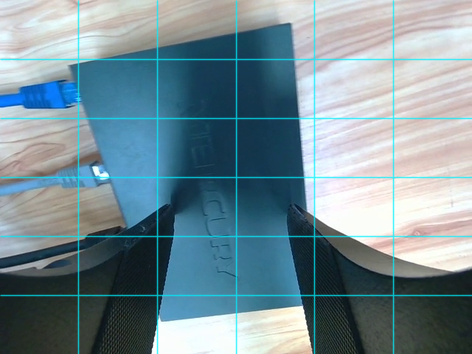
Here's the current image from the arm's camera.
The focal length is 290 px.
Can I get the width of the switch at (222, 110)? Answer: 0.097 meters
